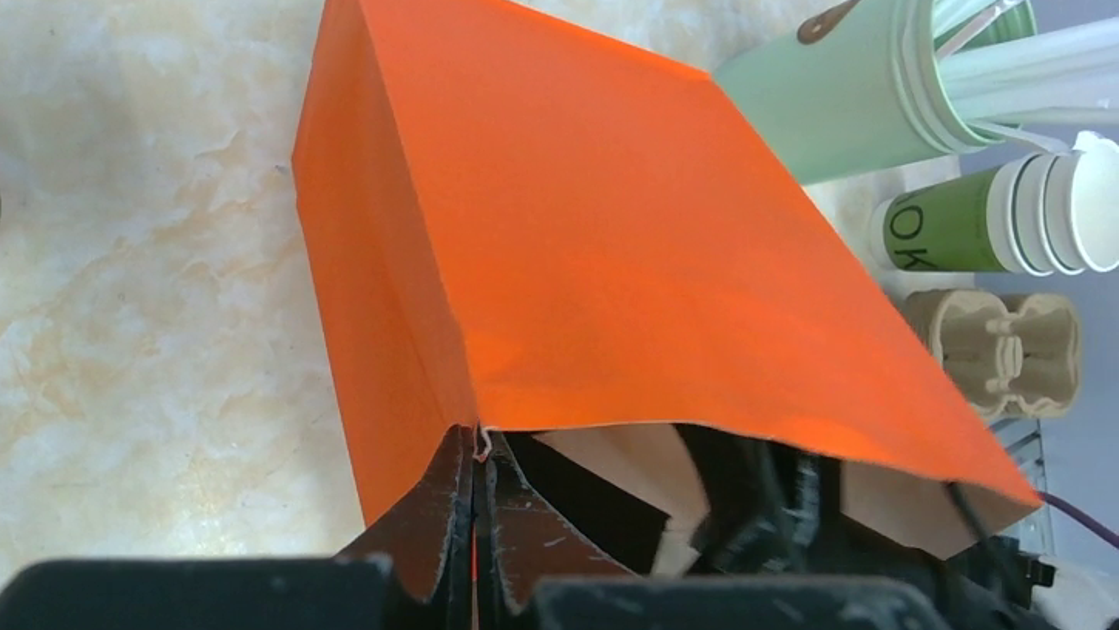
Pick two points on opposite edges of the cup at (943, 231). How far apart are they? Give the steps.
True size ≈ 10.2 cm
Edges: (873, 243), (1013, 220)
Apparent size = √((1013 − 873)² + (243 − 220)²) = 142 px
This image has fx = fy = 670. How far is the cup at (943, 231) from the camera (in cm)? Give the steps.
Depth = focal length × true size / apparent size = 670 × 10.2 / 142 = 48.1 cm
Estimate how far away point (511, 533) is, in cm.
8.6
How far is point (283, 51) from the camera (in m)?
0.35
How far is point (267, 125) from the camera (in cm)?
34.9
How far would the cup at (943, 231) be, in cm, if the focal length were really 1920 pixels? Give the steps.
Depth = focal length × true size / apparent size = 1920 × 10.2 / 142 = 137.9 cm
